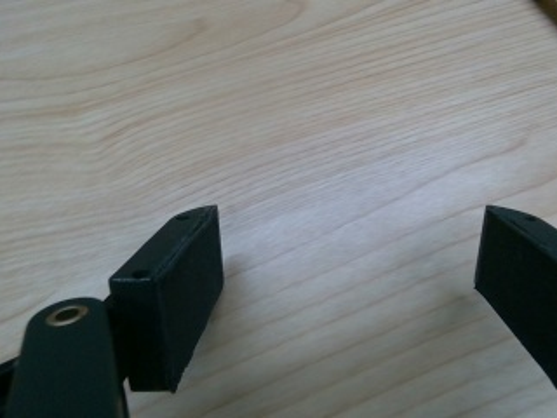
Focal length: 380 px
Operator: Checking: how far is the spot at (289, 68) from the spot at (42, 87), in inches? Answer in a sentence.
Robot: The vector from the spot at (289, 68) to the spot at (42, 87) has a length of 3.5 in.
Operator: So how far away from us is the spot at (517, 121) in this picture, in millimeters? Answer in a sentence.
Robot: From the lens, the spot at (517, 121) is about 129 mm away.
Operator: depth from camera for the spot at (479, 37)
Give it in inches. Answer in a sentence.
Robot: From where the picture was taken, the spot at (479, 37) is about 5.8 in away.
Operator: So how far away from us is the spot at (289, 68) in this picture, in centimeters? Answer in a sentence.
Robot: The spot at (289, 68) has a depth from the camera of 14.3 cm.
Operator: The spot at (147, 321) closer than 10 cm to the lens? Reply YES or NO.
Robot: YES.
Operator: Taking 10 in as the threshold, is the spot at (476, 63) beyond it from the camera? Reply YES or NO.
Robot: NO.
